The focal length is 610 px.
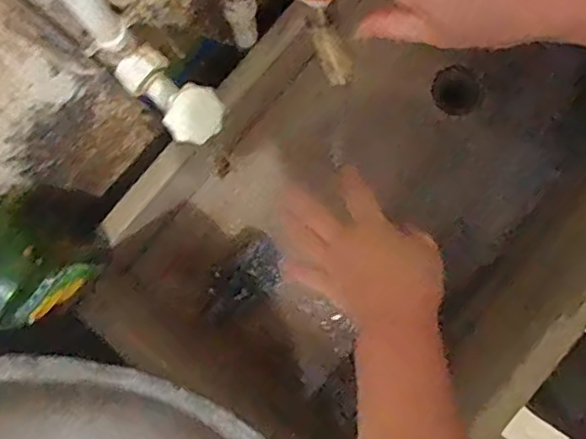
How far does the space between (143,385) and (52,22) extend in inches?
12.72

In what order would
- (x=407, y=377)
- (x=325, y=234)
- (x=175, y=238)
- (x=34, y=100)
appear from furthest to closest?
1. (x=325, y=234)
2. (x=175, y=238)
3. (x=34, y=100)
4. (x=407, y=377)

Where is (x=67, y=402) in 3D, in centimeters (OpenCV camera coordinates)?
(-19.6, 15.8, 52.8)

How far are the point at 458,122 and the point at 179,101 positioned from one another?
1.851 feet

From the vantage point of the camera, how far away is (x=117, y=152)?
65.6 centimetres

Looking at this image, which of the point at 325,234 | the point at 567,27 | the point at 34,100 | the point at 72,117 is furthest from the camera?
the point at 325,234

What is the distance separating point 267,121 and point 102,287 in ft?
1.094

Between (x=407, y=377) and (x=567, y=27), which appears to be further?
(x=407, y=377)

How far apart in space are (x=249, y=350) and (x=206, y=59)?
0.377 meters

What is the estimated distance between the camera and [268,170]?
888 mm

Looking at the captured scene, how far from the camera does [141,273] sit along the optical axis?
773 mm

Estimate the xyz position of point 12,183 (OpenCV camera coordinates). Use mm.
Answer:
(-242, -31, 505)

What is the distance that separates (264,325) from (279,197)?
18.4 cm

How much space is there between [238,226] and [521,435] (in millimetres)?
690

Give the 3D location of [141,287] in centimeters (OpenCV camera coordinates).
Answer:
(-19.3, 8.6, 76.7)

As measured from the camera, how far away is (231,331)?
81.4 cm

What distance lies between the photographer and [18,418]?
521 mm

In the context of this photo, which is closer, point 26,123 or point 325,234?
point 26,123

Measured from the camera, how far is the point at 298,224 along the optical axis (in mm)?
892

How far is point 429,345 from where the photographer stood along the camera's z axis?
16.06 inches

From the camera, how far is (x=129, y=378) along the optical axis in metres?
0.540

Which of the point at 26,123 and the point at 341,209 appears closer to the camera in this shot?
the point at 26,123

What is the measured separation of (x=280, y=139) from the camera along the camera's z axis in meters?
0.890
